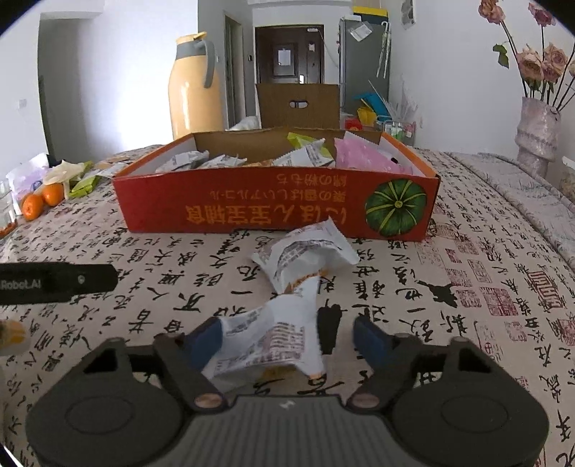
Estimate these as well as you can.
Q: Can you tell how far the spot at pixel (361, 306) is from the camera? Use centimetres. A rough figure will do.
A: The camera is 18 centimetres from the spot at pixel (361, 306).
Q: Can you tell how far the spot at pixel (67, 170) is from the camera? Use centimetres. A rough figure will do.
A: The camera is 40 centimetres from the spot at pixel (67, 170).
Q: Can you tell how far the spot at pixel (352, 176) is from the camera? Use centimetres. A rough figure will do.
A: The camera is 21 centimetres from the spot at pixel (352, 176).
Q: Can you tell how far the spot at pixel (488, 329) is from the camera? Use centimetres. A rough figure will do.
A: The camera is 15 centimetres from the spot at pixel (488, 329).
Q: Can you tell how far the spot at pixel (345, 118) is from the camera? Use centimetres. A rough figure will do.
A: The camera is 182 centimetres from the spot at pixel (345, 118).
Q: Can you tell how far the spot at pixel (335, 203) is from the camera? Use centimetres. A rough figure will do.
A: The camera is 23 centimetres from the spot at pixel (335, 203).
